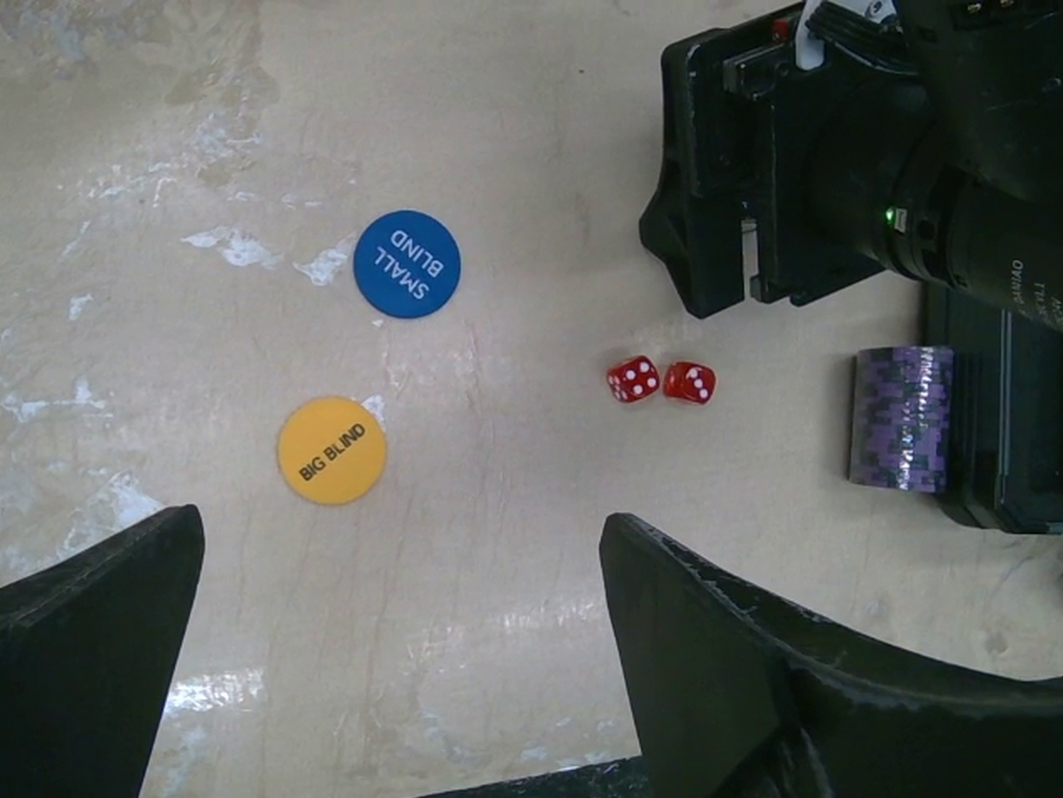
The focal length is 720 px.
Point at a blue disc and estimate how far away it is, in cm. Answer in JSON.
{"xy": [404, 254], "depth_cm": 32.7}
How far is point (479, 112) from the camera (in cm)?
33.6
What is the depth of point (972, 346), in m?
0.335
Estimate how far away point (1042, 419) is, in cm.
34.1
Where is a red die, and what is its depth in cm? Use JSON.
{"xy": [631, 374], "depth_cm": 33.0}
